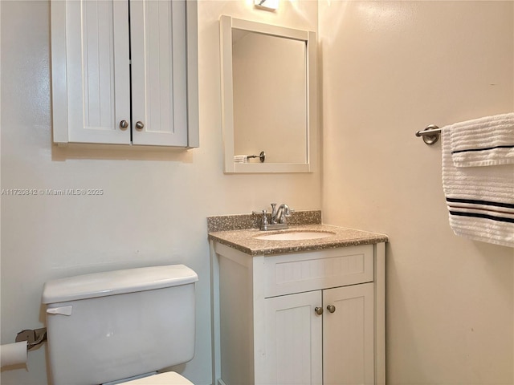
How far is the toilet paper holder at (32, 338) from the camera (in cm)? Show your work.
Edge pixels: (15, 340), (46, 337)
Actual span ≈ 11.9 cm
Apparent span = √((46 − 15)² + (340 − 337)²) = 31 px
Focal length ≈ 350 px
Depth = focal length × actual span / apparent span = 350 × 11.9 / 31 = 134.4 cm
